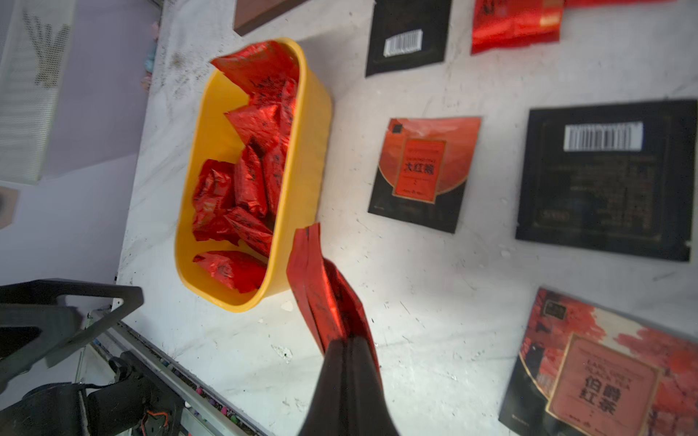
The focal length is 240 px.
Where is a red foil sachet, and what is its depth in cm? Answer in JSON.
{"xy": [251, 197], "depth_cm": 26.3}
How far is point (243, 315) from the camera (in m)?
0.31
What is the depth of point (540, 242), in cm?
16.6
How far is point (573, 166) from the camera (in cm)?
16.2
